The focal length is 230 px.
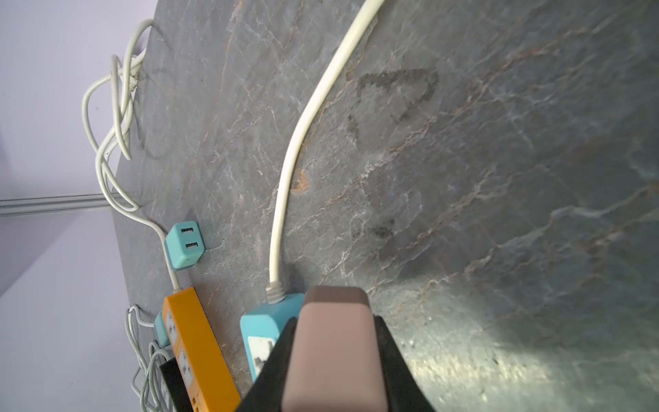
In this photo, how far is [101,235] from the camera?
2.299 ft

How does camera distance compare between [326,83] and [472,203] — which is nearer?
[472,203]

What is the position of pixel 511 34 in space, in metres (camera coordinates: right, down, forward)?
(0.065, -0.056, 0.084)

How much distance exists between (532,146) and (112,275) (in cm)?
97.8

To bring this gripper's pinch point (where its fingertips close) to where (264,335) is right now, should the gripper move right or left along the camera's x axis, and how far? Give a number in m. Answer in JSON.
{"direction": "left", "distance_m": 0.043}

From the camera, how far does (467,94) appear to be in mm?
94

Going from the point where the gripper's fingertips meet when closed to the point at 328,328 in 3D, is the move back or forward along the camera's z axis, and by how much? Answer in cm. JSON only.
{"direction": "back", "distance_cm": 2.2}

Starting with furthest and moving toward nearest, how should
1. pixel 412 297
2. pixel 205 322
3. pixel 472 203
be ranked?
pixel 205 322
pixel 412 297
pixel 472 203

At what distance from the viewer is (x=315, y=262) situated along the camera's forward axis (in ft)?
0.520

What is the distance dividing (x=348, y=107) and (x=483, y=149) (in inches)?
2.77

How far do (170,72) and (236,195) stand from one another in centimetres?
20.2

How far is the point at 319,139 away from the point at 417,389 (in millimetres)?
123

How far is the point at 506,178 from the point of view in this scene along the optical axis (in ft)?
0.291

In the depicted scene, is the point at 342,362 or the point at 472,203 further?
the point at 472,203

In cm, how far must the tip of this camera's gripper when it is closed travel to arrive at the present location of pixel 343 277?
5.1

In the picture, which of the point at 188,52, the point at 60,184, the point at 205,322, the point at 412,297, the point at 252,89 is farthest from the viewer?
the point at 60,184

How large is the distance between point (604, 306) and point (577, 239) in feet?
0.070

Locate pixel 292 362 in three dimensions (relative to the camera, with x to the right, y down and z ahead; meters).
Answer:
(-0.011, 0.043, 0.065)

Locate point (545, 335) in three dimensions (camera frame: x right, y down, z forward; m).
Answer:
(0.079, 0.048, 0.086)

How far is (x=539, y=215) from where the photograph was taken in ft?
0.275

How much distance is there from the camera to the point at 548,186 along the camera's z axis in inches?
3.20

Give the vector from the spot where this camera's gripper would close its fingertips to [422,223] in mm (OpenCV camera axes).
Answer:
(44, -40, 16)

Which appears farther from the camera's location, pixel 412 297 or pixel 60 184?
pixel 60 184

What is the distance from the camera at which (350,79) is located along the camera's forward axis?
0.128 meters

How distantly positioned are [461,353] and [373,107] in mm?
117

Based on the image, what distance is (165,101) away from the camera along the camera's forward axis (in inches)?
12.36

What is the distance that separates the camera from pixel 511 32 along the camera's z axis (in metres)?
0.084
